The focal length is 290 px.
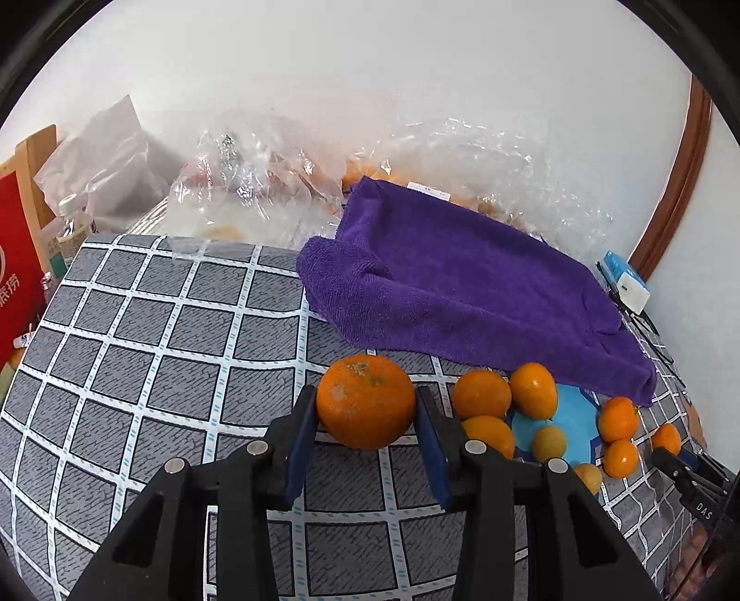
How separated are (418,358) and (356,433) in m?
0.086

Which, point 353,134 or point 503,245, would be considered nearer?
point 503,245

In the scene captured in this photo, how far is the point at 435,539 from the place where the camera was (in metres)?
0.099

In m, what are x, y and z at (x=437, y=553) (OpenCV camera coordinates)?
(0.032, 0.105, 0.094)

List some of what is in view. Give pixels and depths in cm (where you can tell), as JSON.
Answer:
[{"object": "red box", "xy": [14, 287]}, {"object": "blue star", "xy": [571, 416], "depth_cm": 16.9}]

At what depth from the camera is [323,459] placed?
117 mm

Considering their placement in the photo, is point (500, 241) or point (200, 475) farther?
point (500, 241)

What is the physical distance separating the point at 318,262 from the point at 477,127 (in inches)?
13.57

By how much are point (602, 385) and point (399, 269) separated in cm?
21.8

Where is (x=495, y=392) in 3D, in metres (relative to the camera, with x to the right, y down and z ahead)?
(0.070, 0.039, 0.140)

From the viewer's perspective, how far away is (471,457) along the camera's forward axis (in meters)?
0.070

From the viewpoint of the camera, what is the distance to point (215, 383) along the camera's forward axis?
130mm

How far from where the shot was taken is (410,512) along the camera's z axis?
108 millimetres

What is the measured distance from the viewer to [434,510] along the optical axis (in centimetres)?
11.1

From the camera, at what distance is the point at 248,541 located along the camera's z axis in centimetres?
4.3

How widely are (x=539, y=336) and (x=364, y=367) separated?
0.131m

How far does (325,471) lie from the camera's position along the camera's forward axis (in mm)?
113

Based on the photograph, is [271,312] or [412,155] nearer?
[271,312]
